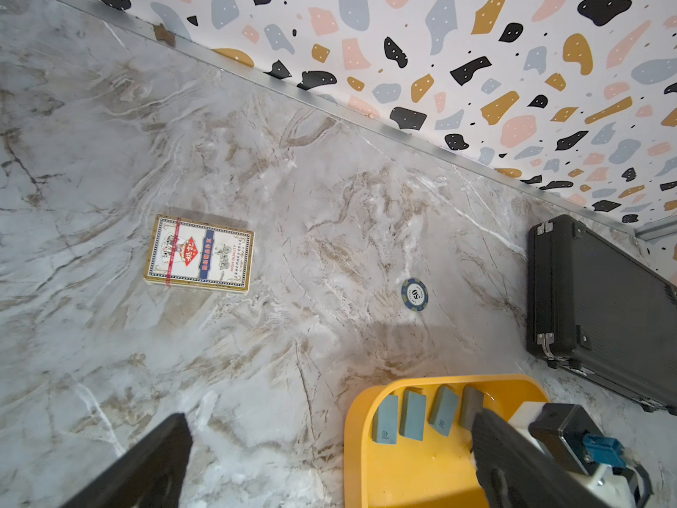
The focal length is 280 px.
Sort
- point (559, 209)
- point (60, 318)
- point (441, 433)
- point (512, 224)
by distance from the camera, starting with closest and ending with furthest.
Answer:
point (60, 318), point (441, 433), point (512, 224), point (559, 209)

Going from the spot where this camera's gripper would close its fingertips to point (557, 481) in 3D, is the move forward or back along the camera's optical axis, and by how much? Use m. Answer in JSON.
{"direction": "back", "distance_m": 0.030}

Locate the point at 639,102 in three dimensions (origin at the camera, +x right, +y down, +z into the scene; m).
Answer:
(0.407, -0.192, 0.406)

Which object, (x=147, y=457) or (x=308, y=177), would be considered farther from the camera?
(x=308, y=177)

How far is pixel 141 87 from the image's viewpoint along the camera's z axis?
0.995 ft

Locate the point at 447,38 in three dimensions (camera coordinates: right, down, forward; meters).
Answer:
(0.128, -0.237, 0.348)

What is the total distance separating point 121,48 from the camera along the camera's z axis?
0.307m

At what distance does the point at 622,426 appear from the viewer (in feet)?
1.499

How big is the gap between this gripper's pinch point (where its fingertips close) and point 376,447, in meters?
0.241

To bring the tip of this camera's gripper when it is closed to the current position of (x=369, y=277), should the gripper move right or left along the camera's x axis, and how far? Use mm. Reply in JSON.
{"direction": "right", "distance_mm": 39}

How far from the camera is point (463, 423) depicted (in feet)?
1.085

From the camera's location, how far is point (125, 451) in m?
0.216

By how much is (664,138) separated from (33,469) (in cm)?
82.5

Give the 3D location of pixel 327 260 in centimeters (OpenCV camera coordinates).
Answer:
(-1.3, 0.8, 33.2)

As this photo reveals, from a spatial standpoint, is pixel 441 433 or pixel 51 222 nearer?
pixel 51 222

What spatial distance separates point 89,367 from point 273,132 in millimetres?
286

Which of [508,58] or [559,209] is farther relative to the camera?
[559,209]

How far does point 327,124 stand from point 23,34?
31.1 centimetres

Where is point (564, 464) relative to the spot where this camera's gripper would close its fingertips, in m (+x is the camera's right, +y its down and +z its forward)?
(0.160, 0.084, 0.104)

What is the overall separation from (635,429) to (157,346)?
0.709 metres

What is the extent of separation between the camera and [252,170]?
326 mm

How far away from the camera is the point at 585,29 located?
332mm

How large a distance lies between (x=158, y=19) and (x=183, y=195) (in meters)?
0.218

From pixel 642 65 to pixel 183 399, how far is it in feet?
2.017

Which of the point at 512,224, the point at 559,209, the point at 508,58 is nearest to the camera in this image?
the point at 508,58

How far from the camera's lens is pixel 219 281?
0.862ft

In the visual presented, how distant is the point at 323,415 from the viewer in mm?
282
